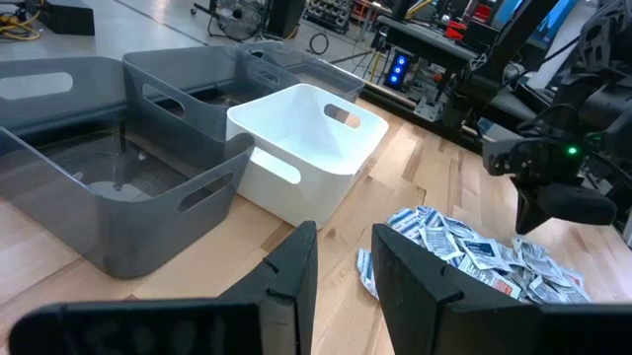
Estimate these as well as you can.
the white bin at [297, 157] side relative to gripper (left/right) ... Left
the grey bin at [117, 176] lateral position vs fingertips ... Left by 22.4 cm
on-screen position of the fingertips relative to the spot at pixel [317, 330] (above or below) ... Above
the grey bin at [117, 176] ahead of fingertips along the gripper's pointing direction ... 21.8 cm
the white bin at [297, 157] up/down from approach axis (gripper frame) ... Down by 2.6 cm
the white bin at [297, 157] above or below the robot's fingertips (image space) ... Above
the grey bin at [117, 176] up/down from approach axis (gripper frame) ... Down by 5.8 cm
